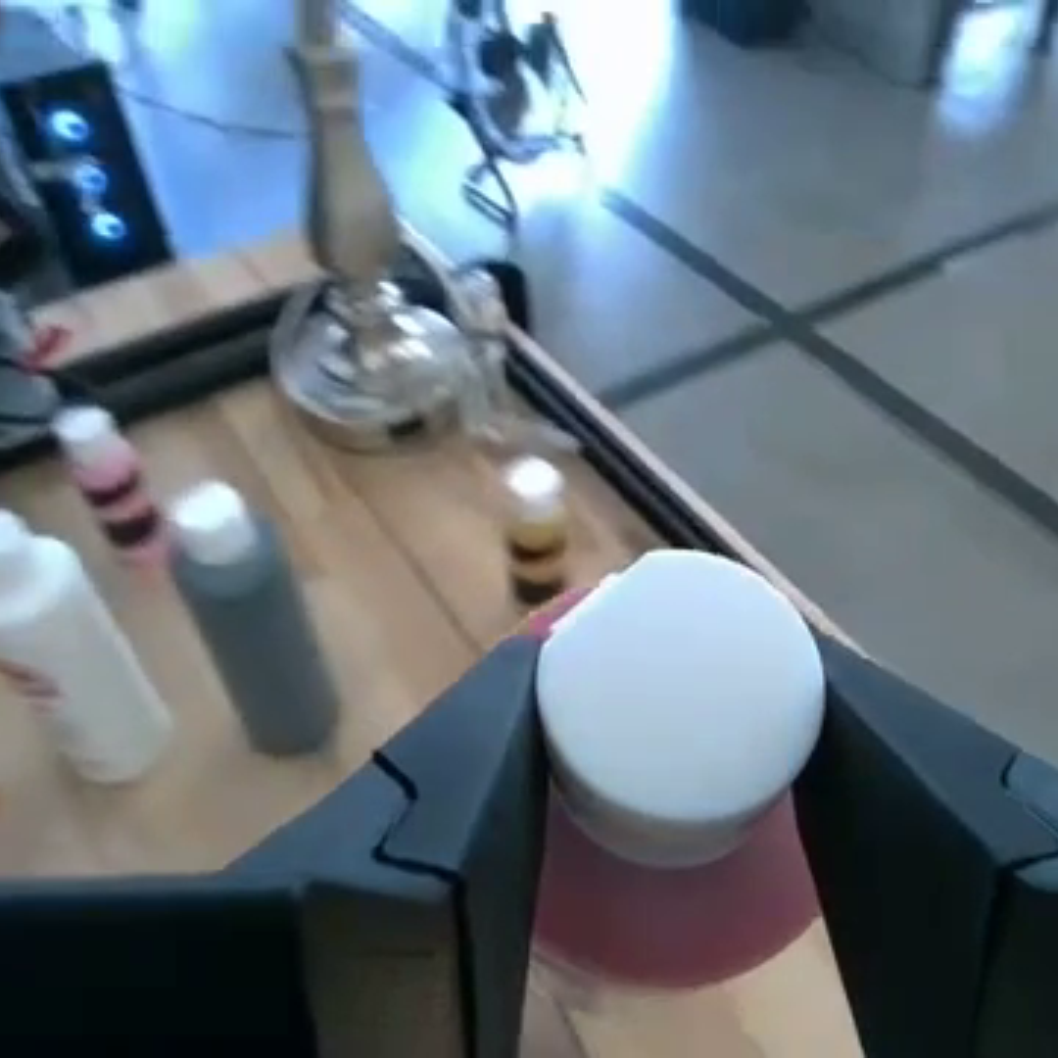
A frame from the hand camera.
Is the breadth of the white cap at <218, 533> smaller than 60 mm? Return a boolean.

True

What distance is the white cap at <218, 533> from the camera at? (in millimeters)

Roughly 389 mm

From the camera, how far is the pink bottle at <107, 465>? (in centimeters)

Roughly 53.1 cm

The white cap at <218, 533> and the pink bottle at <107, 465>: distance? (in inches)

Roughly 7.4 in

